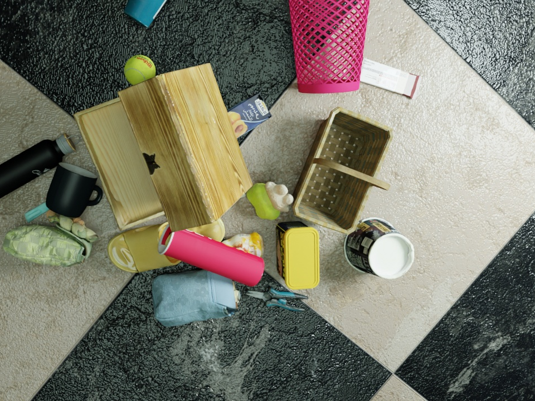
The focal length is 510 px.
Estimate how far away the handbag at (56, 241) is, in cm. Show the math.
Endpoints: (8, 232), (90, 253)
Real size ≈ 18.1 cm
Apparent size = √((90 - 8)² + (253 - 232)²) = 85 px
Depth = focal length · real size / apparent size = 510 · 18.1 / 85 = 108.6 cm
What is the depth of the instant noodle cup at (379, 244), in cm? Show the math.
Endpoints: (344, 248), (413, 248)
Real size ≈ 15.8 cm
Apparent size = 413 - 344 = 69 px
Depth = focal length · real size / apparent size = 510 · 15.8 / 69 = 116.8 cm
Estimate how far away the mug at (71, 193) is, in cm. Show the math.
Endpoints: (51, 182), (101, 200)
Real size ≈ 11.3 cm
Apparent size = √((101 - 51)² + (200 - 182)²) = 53 px
Depth = focal length · real size / apparent size = 510 · 11.3 / 53 = 108.7 cm
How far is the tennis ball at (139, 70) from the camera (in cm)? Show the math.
Endpoints: (124, 74), (153, 62)
Real size ≈ 6.7 cm
Apparent size = √((153 - 124)² + (74 - 62)²) = 31 px
Depth = focal length · real size / apparent size = 510 · 6.7 / 31 = 110.2 cm
